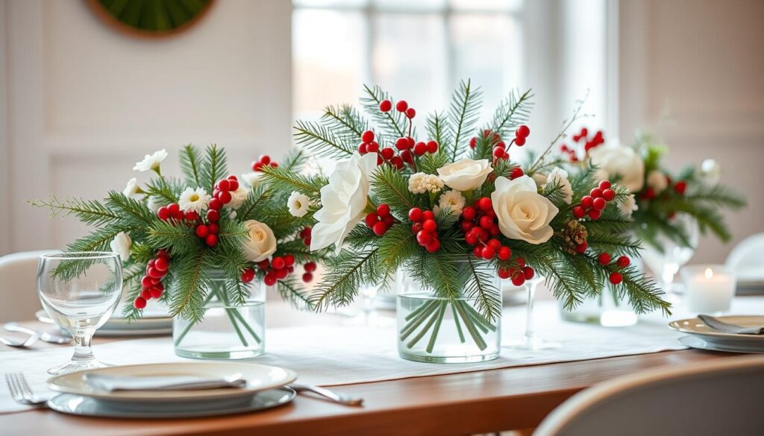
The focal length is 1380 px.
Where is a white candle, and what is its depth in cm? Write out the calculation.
Position in the image: (708, 288)
Edges: (681, 275), (731, 299)
Size in the image = √((731 − 681)² + (299 − 275)²) = 55 px
True size ≈ 8.9 cm
Depth = focal length × true size ÷ size in the image = 1380 × 8.9 ÷ 55 = 223.3 cm
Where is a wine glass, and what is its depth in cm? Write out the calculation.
Position in the image: (80, 299)
Edges: (77, 370), (80, 253)
Size in the image = √((80 − 77)² + (370 − 253)²) = 117 px
True size ≈ 13.7 cm
Depth = focal length × true size ÷ size in the image = 1380 × 13.7 ÷ 117 = 161.6 cm
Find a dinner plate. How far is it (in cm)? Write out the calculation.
Position in the image: (185, 369)
Edges: (50, 387), (295, 378)
Size in the image = √((295 − 50)² + (387 − 378)²) = 245 px
True size ≈ 26.8 cm
Depth = focal length × true size ÷ size in the image = 1380 × 26.8 ÷ 245 = 151.0 cm
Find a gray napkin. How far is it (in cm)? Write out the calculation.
Position in the image: (161, 382)
Edges: (85, 379), (245, 382)
Size in the image = √((245 − 85)² + (382 − 379)²) = 160 px
True size ≈ 17.1 cm
Depth = focal length × true size ÷ size in the image = 1380 × 17.1 ÷ 160 = 147.5 cm
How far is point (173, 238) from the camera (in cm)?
171.1
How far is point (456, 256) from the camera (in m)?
1.685
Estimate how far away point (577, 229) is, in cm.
173.8
